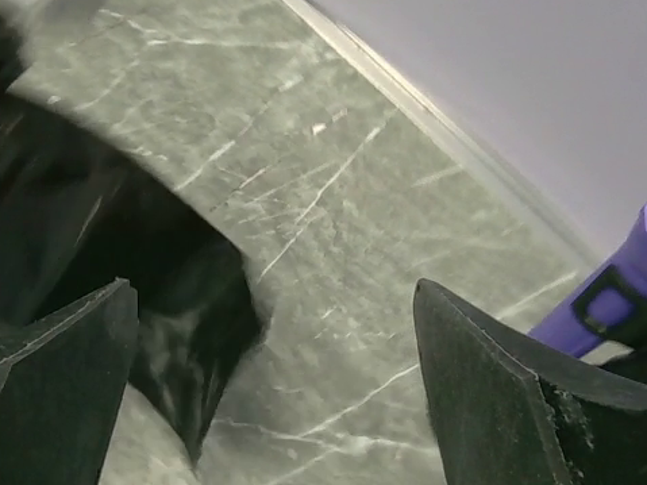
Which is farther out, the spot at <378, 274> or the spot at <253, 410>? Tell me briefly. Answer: the spot at <378, 274>
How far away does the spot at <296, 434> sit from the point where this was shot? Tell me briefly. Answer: Roughly 41.5 cm.
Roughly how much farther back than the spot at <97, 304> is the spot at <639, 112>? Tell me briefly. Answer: Just about 33.3 cm.
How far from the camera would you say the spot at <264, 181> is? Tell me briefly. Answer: Close to 49.5 cm.
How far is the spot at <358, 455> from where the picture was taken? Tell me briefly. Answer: Approximately 42.0 cm.
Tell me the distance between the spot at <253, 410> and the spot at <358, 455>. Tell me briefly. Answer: Approximately 9.0 cm.
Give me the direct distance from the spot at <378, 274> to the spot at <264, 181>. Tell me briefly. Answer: 13.7 cm or so.
